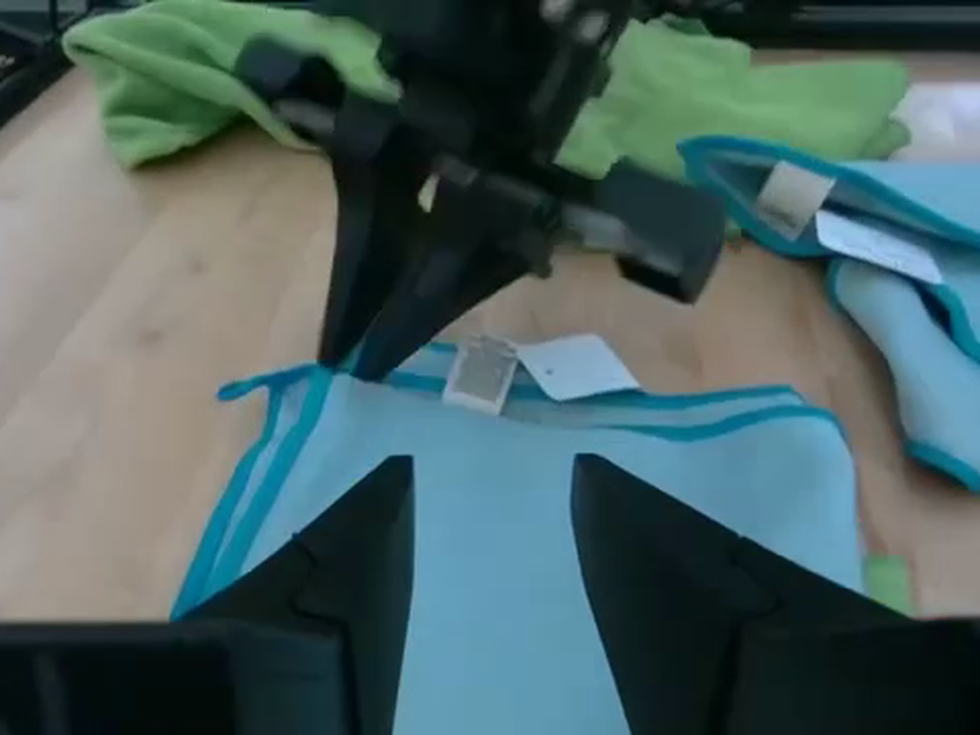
Please find the distance between the white tag located at (574, 368) and the gripper's fingertips. The gap is 17.2 cm.
